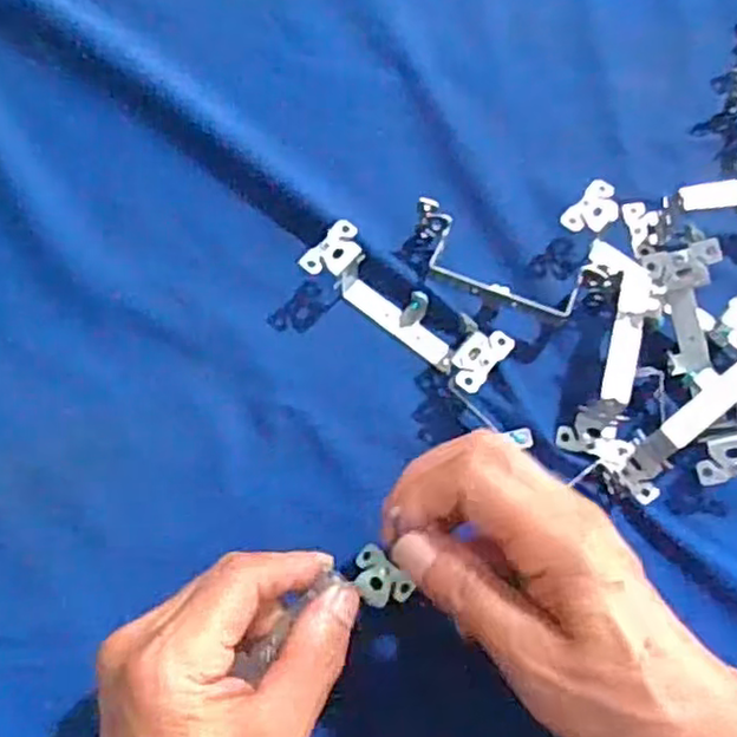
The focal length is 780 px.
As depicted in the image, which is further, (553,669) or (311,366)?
(311,366)

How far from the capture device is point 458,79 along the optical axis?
1.469 ft

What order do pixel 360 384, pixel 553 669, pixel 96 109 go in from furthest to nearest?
pixel 96 109, pixel 360 384, pixel 553 669

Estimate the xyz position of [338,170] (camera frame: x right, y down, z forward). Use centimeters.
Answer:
(-1.6, -10.8, 42.6)

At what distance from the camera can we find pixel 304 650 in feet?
0.926

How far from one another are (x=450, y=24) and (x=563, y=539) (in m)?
0.326

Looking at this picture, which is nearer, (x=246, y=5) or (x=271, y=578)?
(x=271, y=578)

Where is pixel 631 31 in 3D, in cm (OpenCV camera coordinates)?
(15.4, -19.8, 46.1)

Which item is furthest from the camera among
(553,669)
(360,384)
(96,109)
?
(96,109)

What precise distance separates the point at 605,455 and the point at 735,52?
252mm

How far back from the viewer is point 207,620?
26.8 cm

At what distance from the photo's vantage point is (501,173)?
1.406ft

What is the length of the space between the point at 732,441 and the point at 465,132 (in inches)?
8.44

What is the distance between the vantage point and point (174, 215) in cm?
41.5

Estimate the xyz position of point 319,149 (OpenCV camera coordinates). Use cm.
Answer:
(-2.7, -12.0, 43.1)

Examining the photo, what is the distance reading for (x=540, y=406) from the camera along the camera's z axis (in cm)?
37.8

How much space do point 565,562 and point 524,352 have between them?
0.474ft

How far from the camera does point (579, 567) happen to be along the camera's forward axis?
0.264 metres

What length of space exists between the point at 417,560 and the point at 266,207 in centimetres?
21.4

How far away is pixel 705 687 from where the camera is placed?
0.874ft

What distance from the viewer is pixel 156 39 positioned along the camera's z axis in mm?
450

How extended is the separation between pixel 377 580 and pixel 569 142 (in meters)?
0.264

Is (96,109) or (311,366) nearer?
(311,366)
